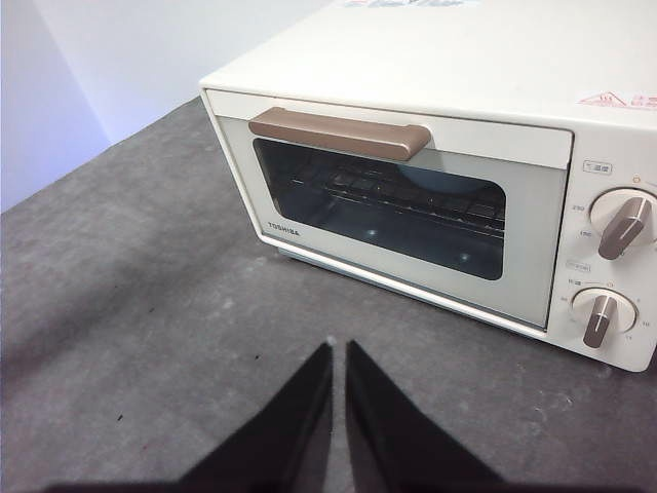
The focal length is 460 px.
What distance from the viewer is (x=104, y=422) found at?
39.1cm

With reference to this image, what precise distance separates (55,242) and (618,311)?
0.64 metres

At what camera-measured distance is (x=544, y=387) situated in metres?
0.34

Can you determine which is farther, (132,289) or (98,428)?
(132,289)

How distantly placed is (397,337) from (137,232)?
0.38 m

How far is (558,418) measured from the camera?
0.33 meters

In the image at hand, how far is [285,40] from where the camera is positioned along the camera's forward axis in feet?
1.38

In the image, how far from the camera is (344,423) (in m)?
0.35

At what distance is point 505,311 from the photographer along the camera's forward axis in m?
0.35

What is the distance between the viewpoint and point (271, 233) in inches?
19.01

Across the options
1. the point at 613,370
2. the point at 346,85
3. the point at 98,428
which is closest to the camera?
the point at 346,85

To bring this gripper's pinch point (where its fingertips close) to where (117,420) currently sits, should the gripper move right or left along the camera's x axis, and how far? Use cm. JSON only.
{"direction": "left", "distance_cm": 18.5}

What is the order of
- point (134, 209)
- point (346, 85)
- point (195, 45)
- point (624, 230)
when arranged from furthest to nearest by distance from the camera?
point (195, 45), point (134, 209), point (346, 85), point (624, 230)

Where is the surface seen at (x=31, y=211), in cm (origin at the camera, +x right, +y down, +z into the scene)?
(-46.0, -5.1, 70.0)

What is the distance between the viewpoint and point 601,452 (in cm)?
30.4

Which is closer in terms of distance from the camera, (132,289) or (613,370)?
(613,370)

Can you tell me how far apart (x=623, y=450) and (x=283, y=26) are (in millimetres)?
787

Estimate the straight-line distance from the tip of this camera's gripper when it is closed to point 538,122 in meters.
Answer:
0.18

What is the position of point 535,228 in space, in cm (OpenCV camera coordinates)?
(12.4, -1.0, 28.9)

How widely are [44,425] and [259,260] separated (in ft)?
0.80

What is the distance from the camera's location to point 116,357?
1.455 ft

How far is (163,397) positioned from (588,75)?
393mm

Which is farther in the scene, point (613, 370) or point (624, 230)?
point (613, 370)

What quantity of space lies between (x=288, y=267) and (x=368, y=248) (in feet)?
0.41

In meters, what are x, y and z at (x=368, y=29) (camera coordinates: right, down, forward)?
(0.027, -0.187, 0.402)

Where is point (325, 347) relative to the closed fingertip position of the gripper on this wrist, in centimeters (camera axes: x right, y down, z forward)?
(-0.4, -0.1, 0.6)

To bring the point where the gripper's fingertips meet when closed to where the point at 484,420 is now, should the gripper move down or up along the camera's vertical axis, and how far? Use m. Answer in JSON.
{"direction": "down", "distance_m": 0.097}
